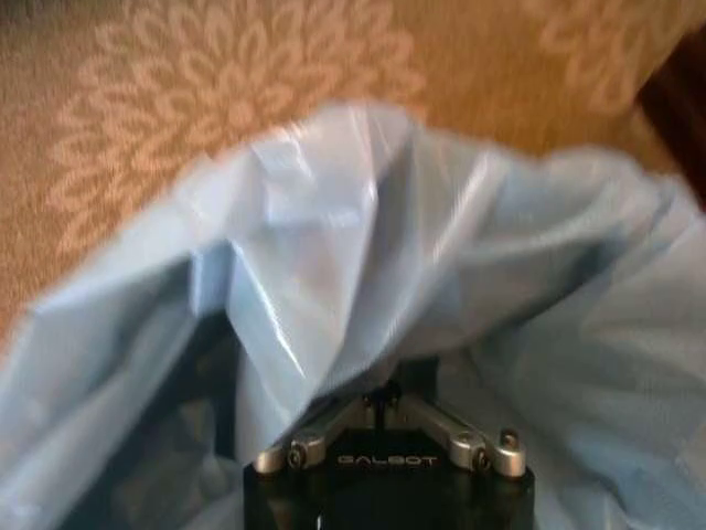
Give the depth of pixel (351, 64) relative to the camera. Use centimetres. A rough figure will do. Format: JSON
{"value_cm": 45}
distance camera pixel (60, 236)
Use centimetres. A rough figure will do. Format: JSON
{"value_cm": 39}
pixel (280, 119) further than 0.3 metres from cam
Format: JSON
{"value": true}
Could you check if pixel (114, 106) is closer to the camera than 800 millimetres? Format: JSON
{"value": true}
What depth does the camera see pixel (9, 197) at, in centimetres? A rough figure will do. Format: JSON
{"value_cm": 40}
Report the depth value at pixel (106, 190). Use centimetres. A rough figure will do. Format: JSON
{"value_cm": 41}
